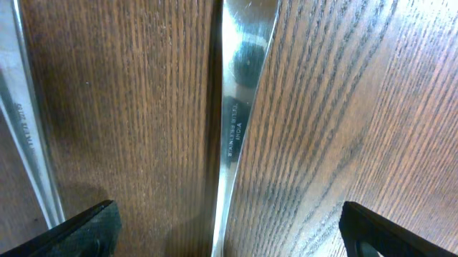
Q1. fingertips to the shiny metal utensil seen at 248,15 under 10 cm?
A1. Yes

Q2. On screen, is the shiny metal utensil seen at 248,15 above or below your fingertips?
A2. Above

